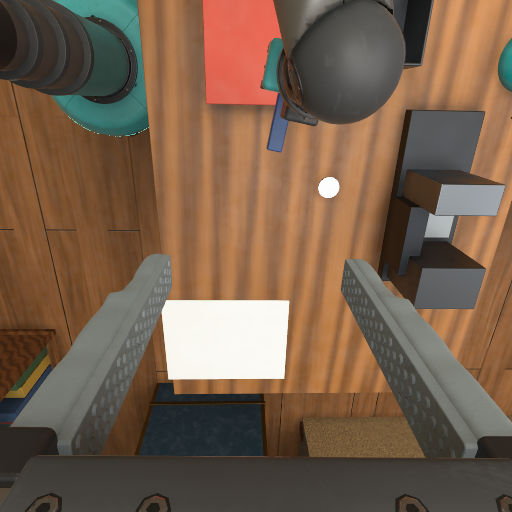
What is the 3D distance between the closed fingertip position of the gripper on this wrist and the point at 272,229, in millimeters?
548

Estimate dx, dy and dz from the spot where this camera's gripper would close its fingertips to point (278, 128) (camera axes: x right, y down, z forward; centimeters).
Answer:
(2.8, -17.0, 28.4)

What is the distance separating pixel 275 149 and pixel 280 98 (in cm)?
6.1

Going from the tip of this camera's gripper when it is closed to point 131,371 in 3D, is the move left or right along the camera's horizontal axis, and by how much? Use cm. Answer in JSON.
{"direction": "left", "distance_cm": 3.9}

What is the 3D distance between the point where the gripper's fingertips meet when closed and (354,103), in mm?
118

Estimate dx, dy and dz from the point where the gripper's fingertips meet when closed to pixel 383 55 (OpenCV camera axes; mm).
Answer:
(68, -117, 24)

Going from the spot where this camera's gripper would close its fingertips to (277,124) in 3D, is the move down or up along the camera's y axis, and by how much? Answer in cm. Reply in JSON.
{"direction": "up", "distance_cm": 17.5}

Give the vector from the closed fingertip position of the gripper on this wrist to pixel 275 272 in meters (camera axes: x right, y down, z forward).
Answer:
(0.040, 0.027, 0.582)

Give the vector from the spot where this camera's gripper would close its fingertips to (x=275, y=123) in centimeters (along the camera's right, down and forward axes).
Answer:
(2.4, -17.6, 28.1)

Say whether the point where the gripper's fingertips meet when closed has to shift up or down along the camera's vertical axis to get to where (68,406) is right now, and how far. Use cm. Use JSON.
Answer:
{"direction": "down", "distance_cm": 2.5}

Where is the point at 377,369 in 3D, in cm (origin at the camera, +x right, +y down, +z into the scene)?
(29.6, 27.6, 86.4)

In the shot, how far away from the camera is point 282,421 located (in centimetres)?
197.0

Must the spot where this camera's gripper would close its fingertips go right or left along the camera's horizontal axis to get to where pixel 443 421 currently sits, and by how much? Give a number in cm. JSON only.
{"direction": "right", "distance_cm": 4.3}

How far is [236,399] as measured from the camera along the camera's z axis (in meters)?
1.74

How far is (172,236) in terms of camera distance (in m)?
0.71

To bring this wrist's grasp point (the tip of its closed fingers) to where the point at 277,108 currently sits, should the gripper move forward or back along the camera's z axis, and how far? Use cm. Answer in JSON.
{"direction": "forward", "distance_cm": 27.4}

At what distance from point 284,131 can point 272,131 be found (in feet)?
0.05

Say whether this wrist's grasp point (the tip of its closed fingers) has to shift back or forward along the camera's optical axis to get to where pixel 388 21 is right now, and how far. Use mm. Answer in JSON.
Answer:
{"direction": "forward", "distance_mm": 25}

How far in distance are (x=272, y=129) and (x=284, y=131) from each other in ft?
0.05

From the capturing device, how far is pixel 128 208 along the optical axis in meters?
1.46
